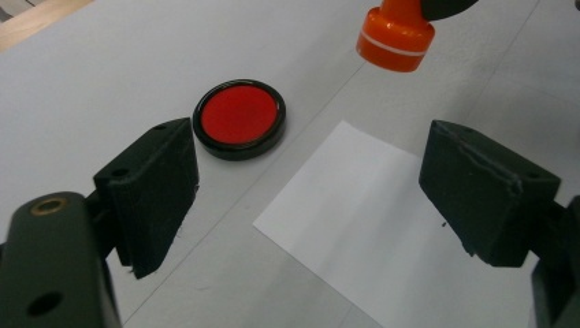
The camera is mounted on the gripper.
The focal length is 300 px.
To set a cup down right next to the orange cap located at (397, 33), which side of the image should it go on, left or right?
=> right
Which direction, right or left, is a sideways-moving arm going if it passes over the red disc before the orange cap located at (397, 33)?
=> right
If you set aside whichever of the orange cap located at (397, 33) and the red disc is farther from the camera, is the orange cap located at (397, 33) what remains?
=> yes
